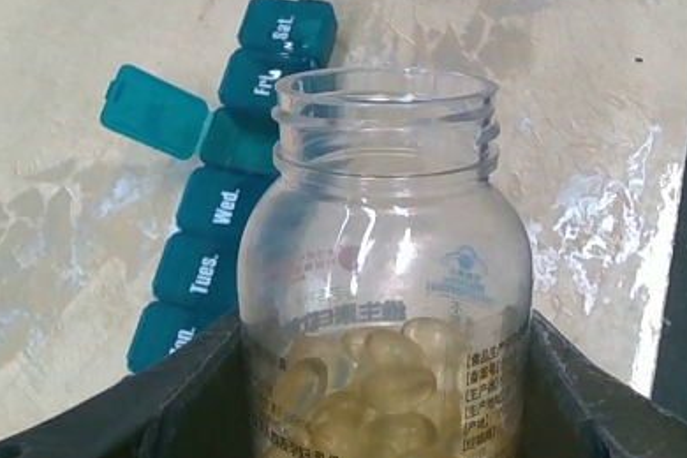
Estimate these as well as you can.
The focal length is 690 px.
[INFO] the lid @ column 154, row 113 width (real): 0.026 metres
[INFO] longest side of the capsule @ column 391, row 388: 0.011 metres
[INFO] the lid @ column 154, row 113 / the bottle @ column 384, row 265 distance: 0.207 metres
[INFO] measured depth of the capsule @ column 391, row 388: 0.104 metres
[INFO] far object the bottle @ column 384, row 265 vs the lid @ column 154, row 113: the lid
